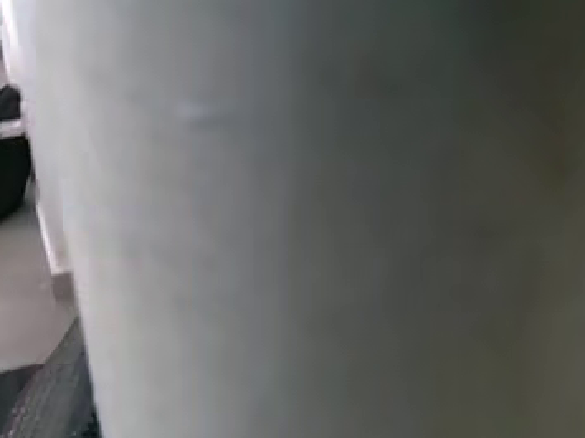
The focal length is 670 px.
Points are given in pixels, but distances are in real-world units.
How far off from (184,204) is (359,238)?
0.01 metres

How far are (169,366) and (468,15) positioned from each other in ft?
0.12

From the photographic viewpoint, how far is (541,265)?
5.0 cm

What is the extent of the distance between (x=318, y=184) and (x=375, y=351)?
0.01 meters

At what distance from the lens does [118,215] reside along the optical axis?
2.15 inches

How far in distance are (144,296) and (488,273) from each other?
0.03 meters

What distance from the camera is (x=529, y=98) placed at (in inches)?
1.74

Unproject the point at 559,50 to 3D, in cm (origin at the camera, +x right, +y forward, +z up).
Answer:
(1.7, 4.3, 1.1)

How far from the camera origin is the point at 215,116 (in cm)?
4.7

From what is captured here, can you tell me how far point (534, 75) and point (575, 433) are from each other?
0.106ft

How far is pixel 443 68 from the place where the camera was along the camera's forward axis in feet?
0.14

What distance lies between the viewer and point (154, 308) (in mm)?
56

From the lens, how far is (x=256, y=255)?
0.05 metres

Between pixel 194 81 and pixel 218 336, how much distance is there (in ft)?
0.07

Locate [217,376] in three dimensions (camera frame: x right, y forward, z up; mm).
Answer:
(-6, 57, -13)

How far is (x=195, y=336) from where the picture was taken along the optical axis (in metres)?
0.06

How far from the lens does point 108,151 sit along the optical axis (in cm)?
5.3

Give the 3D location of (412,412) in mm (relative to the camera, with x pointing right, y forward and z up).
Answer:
(10, 56, -15)
